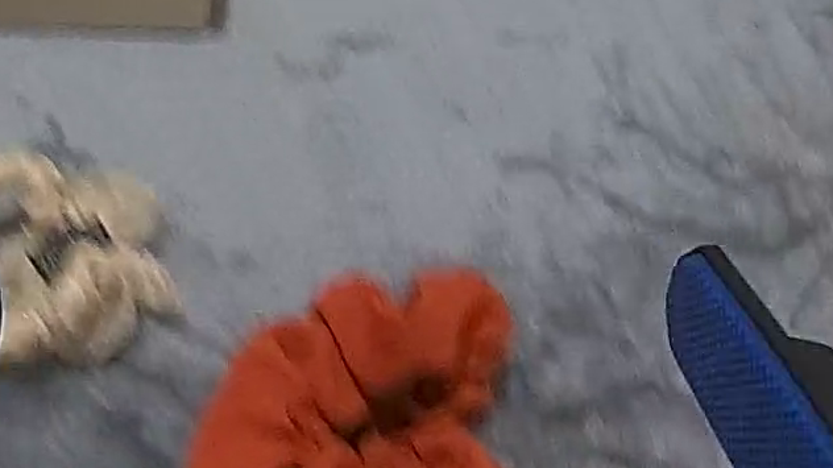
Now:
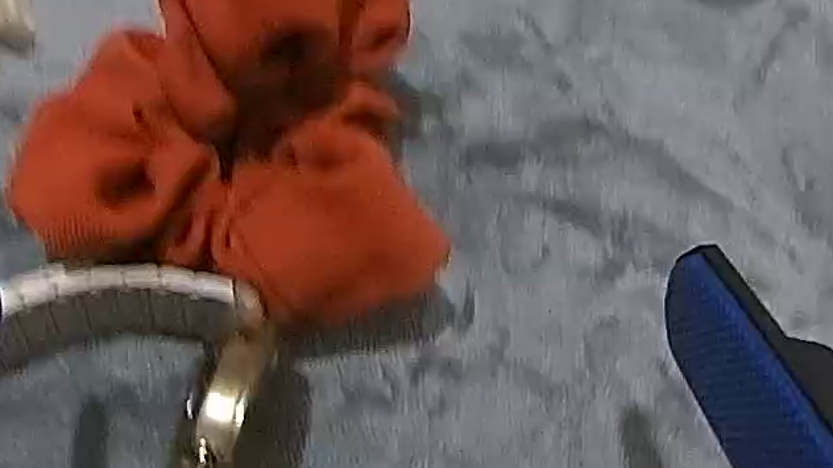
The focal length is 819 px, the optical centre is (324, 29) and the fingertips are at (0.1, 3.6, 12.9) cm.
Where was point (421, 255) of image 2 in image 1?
out of view
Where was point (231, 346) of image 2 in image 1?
out of view
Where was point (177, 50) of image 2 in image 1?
[322, 363]
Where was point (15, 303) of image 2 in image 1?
out of view
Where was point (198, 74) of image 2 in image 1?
[340, 383]
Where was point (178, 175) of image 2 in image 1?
out of view
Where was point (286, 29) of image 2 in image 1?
[419, 371]
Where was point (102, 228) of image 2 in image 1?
out of view
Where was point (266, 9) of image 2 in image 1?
[404, 356]
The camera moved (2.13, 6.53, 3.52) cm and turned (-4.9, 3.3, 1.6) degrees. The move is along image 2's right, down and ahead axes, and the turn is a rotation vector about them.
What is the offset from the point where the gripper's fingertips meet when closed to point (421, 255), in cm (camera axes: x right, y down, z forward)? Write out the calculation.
Same point in image 1: out of view, so can't triangulate
Estimated depth ≈ 15.2 cm
Right of the camera = (x - centre x) * depth / focal length = (421 - 324) * 15.2 / 819 = 1.8 cm
Down from the camera = (y - centre y) * depth / focal length = (255 - 29) * 15.2 / 819 = 4.2 cm
From the fingertips = (right, down, depth) - fingertips = (1.8, 4.2, 15.2) - (0.1, 3.6, 12.9) = (1.7, 0.6, 2.3) cm
Is that point where the fingertips would close? no
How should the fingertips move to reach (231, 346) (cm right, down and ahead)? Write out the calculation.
Same point in image 1: out of view, so can't triangulate
Estimated depth ≈ 13.0 cm
Right of the camera ≈ -1.6 cm
Down from the camera ≈ 5.3 cm
From the fingertips = (right, down, depth) - fingertips = (-1.6, 5.3, 13.0) - (0.1, 3.6, 12.9) = (-1.7, 1.7, 0.1) cm
Is that point where the fingertips would close? maybe
